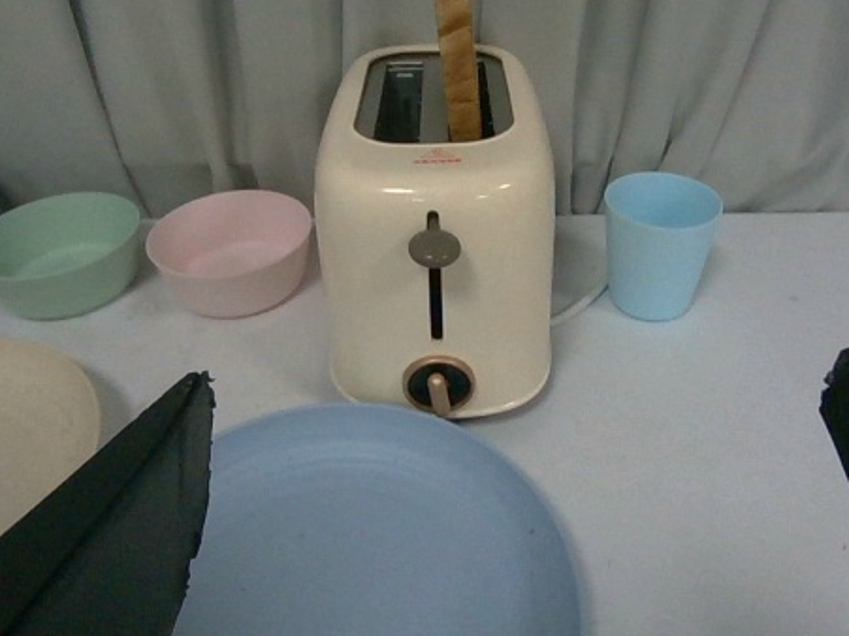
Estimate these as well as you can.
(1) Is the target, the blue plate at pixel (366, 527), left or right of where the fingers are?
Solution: Left, no doubt.
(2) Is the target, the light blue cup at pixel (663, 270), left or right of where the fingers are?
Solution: Right, no doubt.
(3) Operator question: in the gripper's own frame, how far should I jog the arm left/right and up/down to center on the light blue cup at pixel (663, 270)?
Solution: It's 14.2 centimeters to the right and 20.6 centimeters down.
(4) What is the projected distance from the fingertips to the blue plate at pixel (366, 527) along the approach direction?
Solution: Still 16.5 centimeters.
